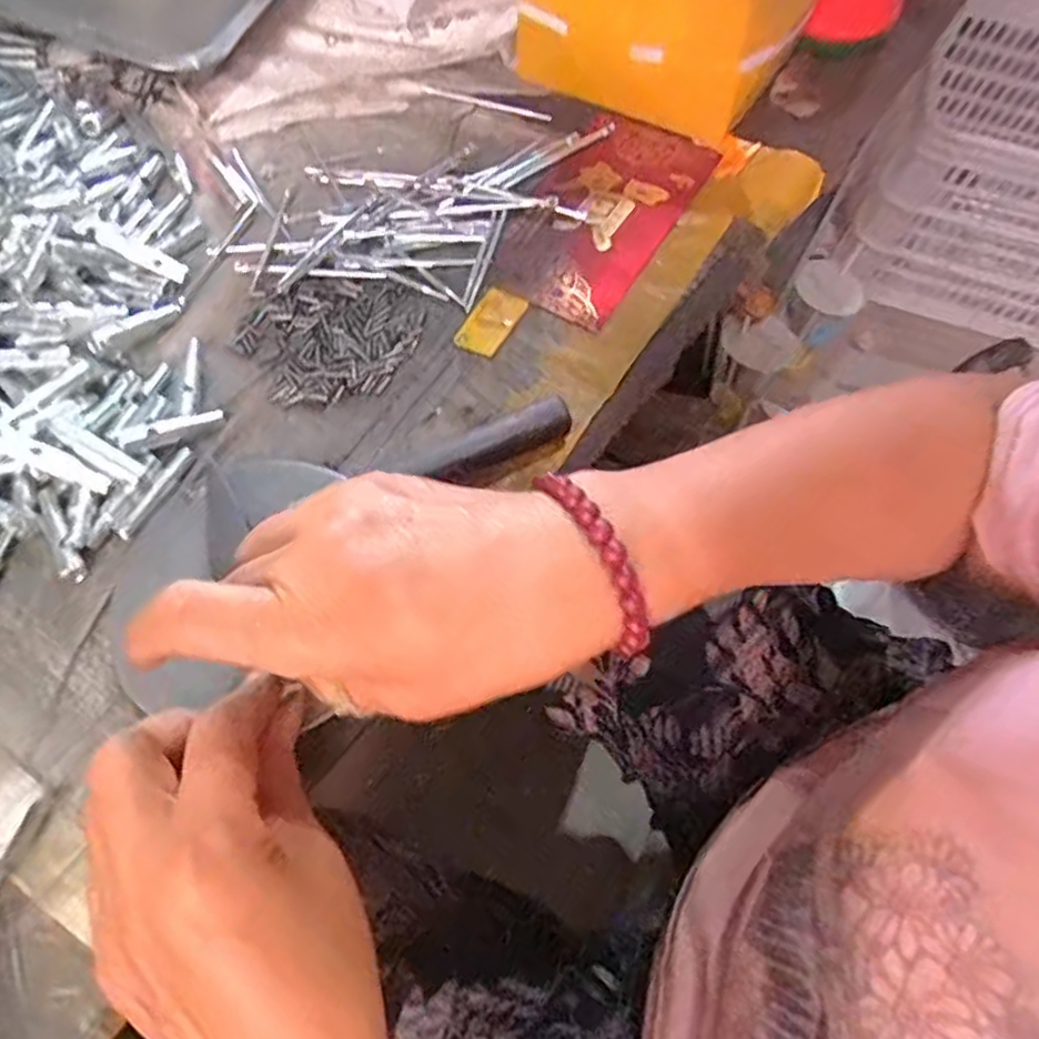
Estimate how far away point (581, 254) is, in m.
0.439
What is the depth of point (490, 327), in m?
0.401
